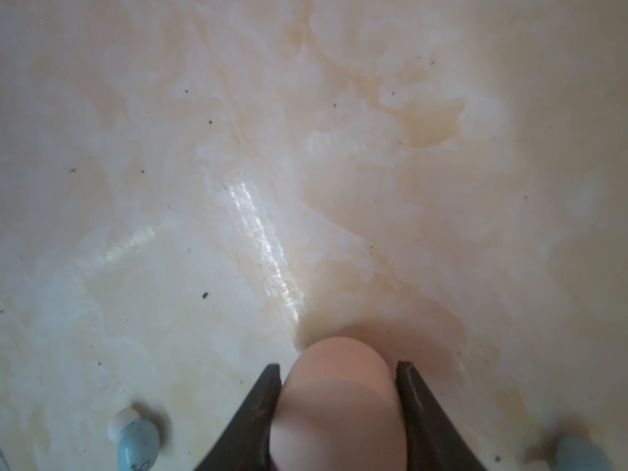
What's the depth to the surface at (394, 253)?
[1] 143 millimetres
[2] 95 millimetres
2

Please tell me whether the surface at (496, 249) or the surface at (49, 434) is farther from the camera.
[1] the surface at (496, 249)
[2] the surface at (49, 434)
2

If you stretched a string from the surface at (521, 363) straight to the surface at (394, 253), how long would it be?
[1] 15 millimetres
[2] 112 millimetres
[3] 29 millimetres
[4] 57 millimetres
4

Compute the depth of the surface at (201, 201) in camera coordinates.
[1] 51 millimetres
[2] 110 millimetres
2

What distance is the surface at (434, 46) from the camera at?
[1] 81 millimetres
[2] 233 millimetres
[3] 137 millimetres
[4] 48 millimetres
1

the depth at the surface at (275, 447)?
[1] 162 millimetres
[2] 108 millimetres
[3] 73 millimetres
3

